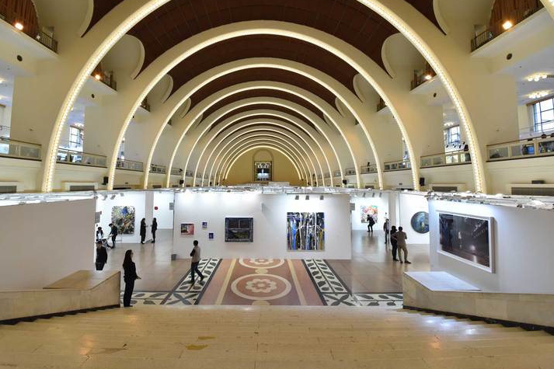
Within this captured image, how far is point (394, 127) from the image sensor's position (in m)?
23.6

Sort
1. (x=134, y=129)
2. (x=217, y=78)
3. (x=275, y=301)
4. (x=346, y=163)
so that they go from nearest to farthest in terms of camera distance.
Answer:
(x=275, y=301) → (x=134, y=129) → (x=217, y=78) → (x=346, y=163)

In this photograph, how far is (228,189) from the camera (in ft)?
51.7

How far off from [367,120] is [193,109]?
16063mm

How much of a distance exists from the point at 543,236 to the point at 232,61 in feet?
74.6

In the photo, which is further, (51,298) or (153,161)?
(153,161)

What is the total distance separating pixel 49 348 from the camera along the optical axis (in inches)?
124

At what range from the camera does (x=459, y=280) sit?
359 inches

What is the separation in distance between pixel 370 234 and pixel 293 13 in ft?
52.0

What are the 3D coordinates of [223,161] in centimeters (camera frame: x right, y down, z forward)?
(-1060, -467, 5619)

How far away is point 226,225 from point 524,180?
12.3m

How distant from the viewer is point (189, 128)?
3010cm

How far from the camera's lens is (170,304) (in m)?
9.02

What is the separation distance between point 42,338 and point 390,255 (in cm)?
1489

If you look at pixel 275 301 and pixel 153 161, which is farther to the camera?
pixel 153 161

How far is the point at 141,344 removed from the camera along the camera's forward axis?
11.9 ft

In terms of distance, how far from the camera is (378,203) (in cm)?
2259

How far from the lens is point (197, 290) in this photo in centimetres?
1038

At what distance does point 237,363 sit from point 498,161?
13480mm

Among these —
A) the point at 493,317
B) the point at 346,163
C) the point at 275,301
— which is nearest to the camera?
the point at 493,317

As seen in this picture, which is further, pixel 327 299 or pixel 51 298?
pixel 327 299

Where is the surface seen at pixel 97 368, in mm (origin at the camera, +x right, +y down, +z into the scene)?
(-1589, 1614, 2581)

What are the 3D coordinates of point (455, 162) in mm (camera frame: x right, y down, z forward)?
(8952, -1153, 15293)
